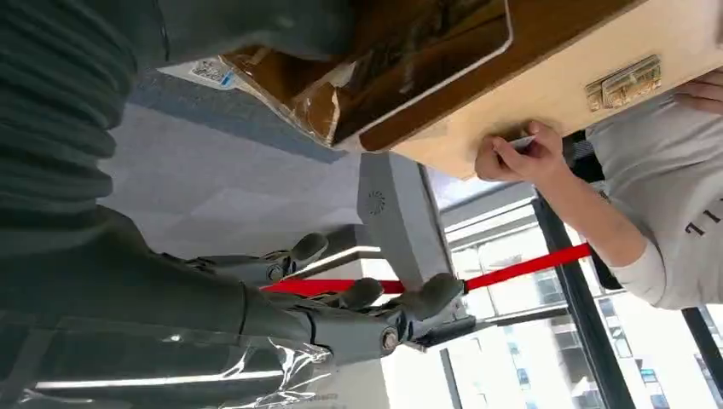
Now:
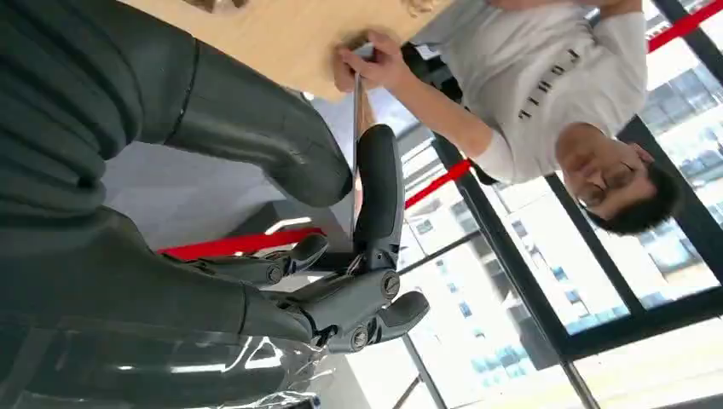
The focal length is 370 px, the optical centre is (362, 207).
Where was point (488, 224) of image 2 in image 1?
[573, 297]
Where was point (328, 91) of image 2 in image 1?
[461, 173]
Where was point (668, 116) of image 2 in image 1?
out of view
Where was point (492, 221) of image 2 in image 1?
[579, 295]
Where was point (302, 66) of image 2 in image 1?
[443, 146]
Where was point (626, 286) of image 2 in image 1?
out of view
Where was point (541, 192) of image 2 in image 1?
hidden
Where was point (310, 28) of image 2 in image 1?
[470, 114]
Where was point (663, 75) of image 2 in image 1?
out of view
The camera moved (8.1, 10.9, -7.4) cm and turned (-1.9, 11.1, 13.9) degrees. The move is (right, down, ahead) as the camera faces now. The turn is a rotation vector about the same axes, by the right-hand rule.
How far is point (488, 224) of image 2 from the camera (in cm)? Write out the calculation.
Same point in image 1: (573, 297)
Lens distortion: small
With the camera's turn undone = (573, 297) rotated by (1.9, -11.1, -13.9) degrees = (498, 237)
Parallax in y = 237 - 224 = 13 px
Pixels from centre = 237 - 207 = 30 px
Depth = (focal length × move down - pixels from centre × move ahead) / parallax = (370 × 10.9 - 30 × (-7.4)) / 13 = (4033 - (-222)) / 13 = 4255 / 13 = 327.3 cm
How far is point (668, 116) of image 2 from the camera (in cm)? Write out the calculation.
Same point in image 1: out of view, so can't triangulate
Depth ≈ 264.4 cm
